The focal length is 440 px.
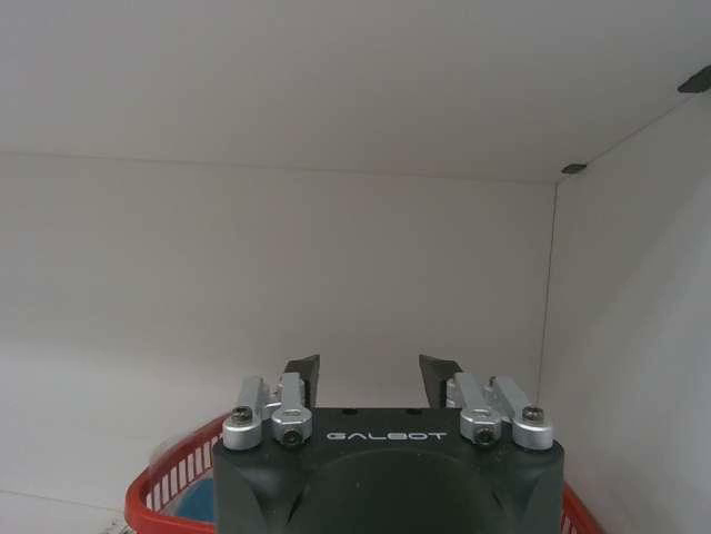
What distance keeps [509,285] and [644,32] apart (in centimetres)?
23.2

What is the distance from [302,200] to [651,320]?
0.901ft

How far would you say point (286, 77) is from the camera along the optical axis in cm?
21.9

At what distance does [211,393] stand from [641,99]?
382mm

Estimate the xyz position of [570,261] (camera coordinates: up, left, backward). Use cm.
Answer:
(0.6, -16.3, -32.0)

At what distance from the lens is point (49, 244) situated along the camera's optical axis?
1.382 feet

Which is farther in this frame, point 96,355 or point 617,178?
point 96,355

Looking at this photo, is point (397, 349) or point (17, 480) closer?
point (397, 349)

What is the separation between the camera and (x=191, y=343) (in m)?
0.403

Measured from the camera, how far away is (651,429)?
8.01 inches

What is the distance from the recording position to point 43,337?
42.3 cm

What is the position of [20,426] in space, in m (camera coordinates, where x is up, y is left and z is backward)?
(-0.154, 0.324, -0.426)

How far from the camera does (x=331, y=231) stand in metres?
0.386

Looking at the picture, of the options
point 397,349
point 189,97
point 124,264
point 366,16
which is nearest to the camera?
point 366,16

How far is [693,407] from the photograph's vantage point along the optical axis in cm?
17.8

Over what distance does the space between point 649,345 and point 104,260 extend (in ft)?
1.425

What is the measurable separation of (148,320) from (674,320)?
39.9 cm

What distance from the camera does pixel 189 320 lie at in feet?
1.322

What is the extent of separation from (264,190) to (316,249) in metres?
0.072

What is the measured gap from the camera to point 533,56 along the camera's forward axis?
180 millimetres

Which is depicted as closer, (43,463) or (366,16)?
(366,16)

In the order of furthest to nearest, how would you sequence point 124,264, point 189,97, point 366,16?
point 124,264
point 189,97
point 366,16

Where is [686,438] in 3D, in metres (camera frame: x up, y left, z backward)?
(-0.070, -0.140, -0.180)
